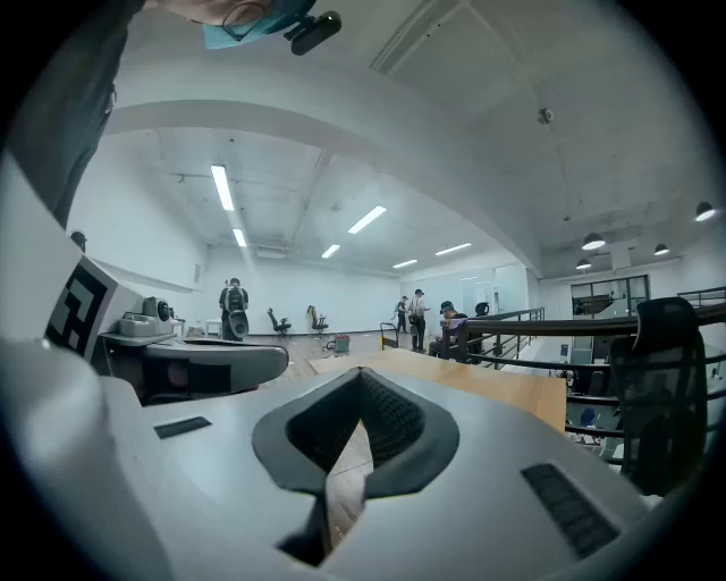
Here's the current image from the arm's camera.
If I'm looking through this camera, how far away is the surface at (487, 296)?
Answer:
About 4.62 meters from the camera.
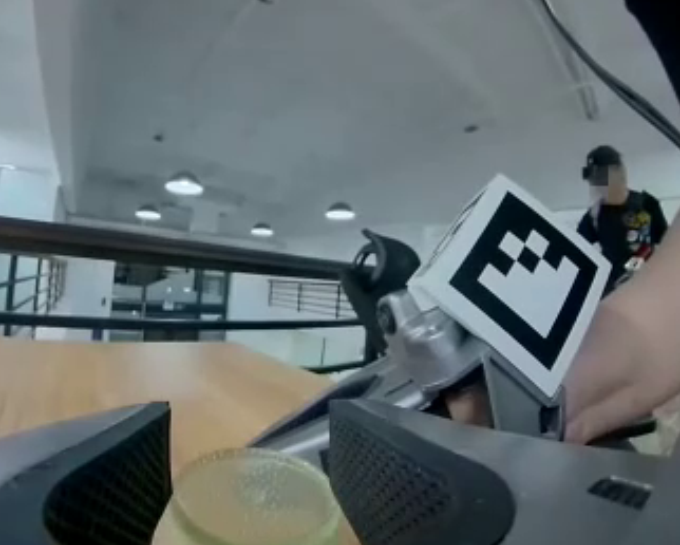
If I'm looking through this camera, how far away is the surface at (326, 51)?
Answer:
About 3.04 meters from the camera.
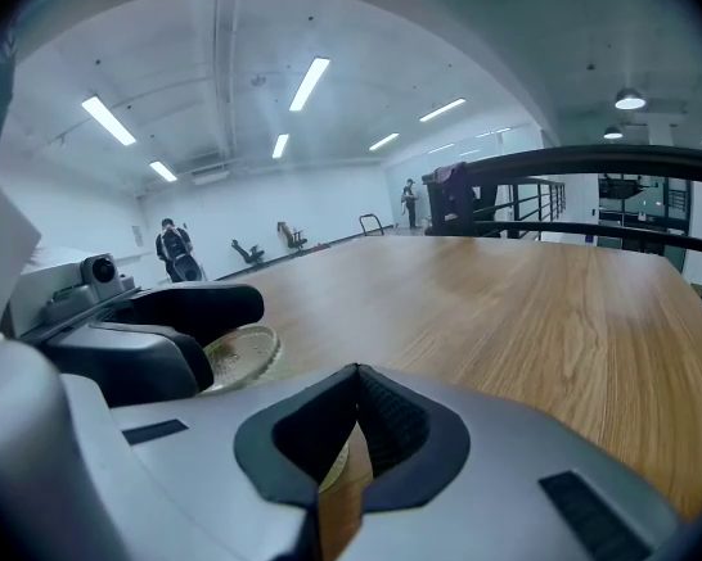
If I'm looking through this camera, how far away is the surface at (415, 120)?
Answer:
About 4.14 meters from the camera.
